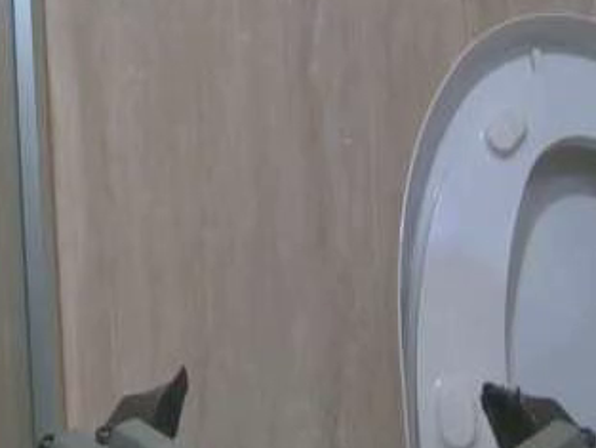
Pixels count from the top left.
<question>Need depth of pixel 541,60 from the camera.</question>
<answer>61.9 centimetres</answer>
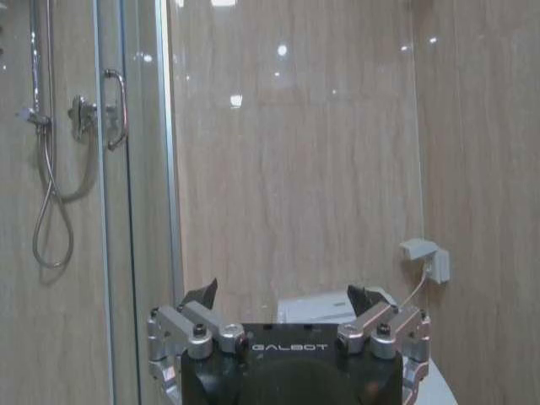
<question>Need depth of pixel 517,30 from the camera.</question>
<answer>75.2 centimetres</answer>
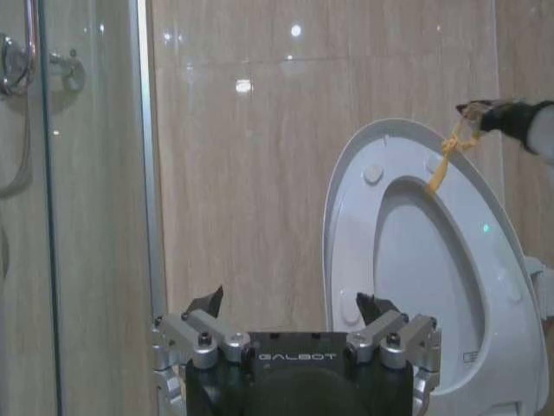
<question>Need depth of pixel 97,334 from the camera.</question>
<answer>50.0 centimetres</answer>
